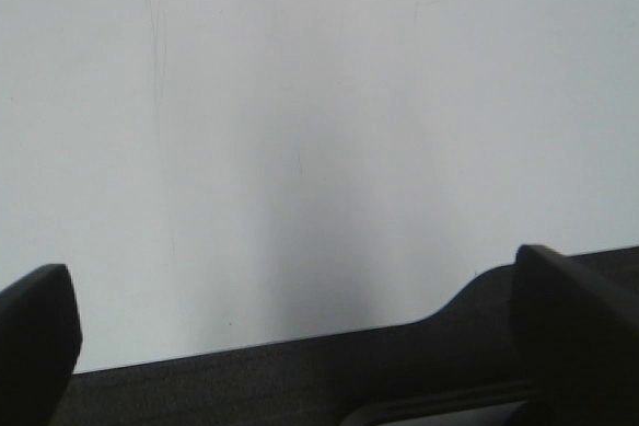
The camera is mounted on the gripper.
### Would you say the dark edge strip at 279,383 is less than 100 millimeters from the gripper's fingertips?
nope

